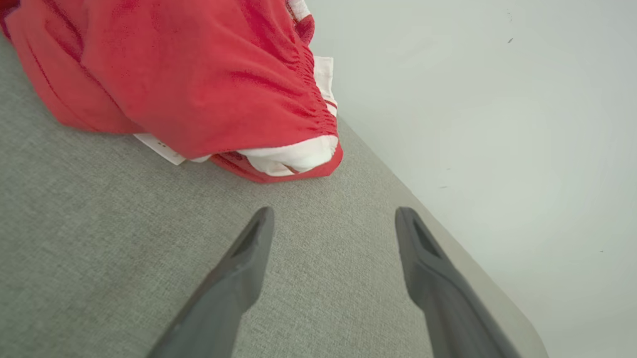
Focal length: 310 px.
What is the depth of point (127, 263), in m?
0.139
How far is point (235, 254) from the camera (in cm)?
8.4
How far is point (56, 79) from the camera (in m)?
0.128
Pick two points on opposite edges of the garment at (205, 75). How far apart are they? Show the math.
Physical size ≈ 20.6 cm
Edge pixels: (27, 75), (331, 75)
Size in the image = 331 - 27 = 304 px
